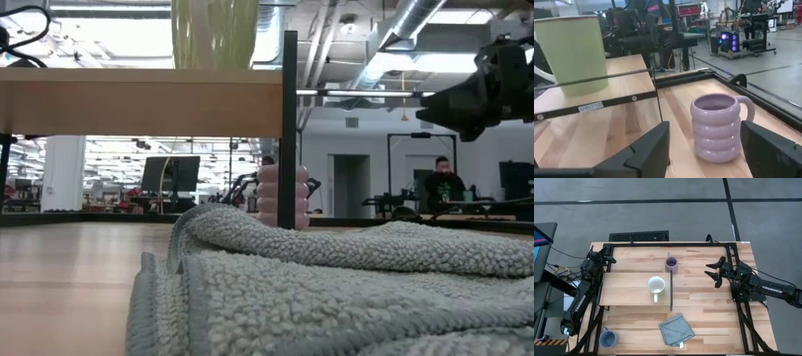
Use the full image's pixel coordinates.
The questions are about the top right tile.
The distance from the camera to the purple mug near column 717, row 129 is 12.2in.
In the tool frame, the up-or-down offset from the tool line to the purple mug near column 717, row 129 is 4.2in down.
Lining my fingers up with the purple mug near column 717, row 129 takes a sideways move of 1.5in right.
